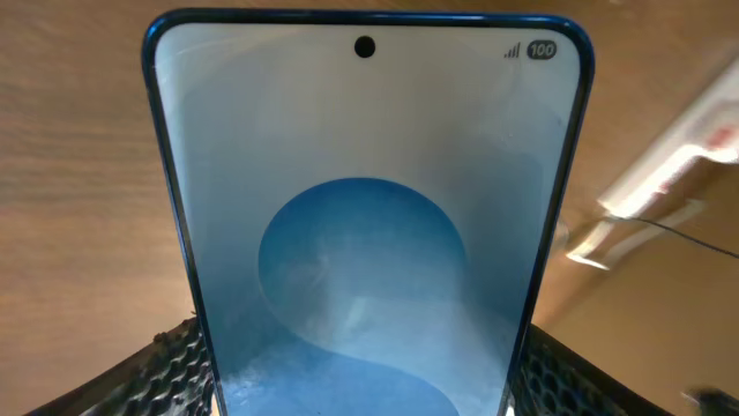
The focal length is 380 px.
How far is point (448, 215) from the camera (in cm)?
7.5
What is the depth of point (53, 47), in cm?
11.4
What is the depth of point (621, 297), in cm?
77.7
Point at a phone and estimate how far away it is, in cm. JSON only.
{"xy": [367, 128], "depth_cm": 6.8}
